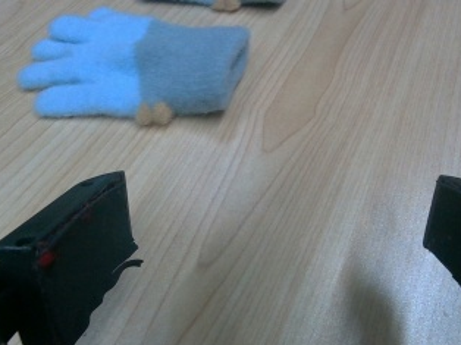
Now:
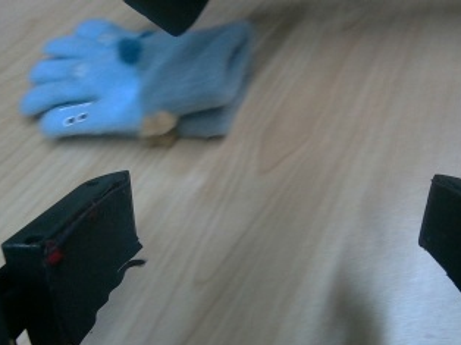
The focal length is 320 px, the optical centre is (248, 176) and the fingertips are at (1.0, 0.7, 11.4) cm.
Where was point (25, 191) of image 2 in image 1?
[16, 173]
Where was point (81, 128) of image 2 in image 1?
[76, 107]
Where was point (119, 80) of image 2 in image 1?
[119, 68]
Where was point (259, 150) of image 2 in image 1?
[262, 129]
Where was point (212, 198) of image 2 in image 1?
[214, 178]
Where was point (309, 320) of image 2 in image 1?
[321, 300]
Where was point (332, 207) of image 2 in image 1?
[340, 186]
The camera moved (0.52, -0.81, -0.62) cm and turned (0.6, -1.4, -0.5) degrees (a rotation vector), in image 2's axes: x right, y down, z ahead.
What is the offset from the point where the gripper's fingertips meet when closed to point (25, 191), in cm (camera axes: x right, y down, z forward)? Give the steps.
In image 1: (16, 173)
Lens distortion: small
With the camera's turn undone = (16, 173) rotated by (-0.6, 1.4, 0.5) degrees = (28, 174)
Parallax in y = 174 - 191 = -17 px
Pixels from centre = 174 - 176 = -2 px
Depth = (focal length × move down - pixels from centre × move ahead) / parallax = (320 × (-0.81) - (-2) × (-0.62)) / (-17) = (-259.2 - 1.24) / (-17) = -260.44 / (-17) = 15.3 cm
Right of the camera = (x - centre x) × depth / focal length = (25 - 248) × 15.3 / 320 = -10.7 cm
Down from the camera = (y - centre y) × depth / focal length = (191 - 176) × 15.3 / 320 = 0.7 cm
Offset = (right, down, depth) - fingertips = (-10.7, 0.7, 15.3) - (1.0, 0.7, 11.4) = (-11.7, 0.0, 3.9) cm
Would closing now pinch that exact spot? no
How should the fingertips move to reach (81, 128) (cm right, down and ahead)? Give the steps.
In image 1: (76, 107)
Lens distortion: small
With the camera's turn undone = (76, 107) rotated by (-0.6, 1.4, 0.5) degrees = (87, 110)
Parallax in y = 110 - 128 = -18 px
Pixels from centre = 110 - 176 = -66 px
Depth = (focal length × move down - pixels from centre × move ahead) / parallax = (320 × (-0.81) - (-66) × (-0.62)) / (-18) = (-259.2 - 40.92) / (-18) = -300.12 / (-18) = 16.7 cm
Right of the camera = (x - centre x) × depth / focal length = (81 - 248) × 16.7 / 320 = -8.7 cm
Down from the camera = (y - centre y) × depth / focal length = (128 - 176) × 16.7 / 320 = -2.5 cm
Offset = (right, down, depth) - fingertips = (-8.7, -2.5, 16.7) - (1.0, 0.7, 11.4) = (-9.7, -3.2, 5.3) cm
Would closing now pinch that exact spot? no
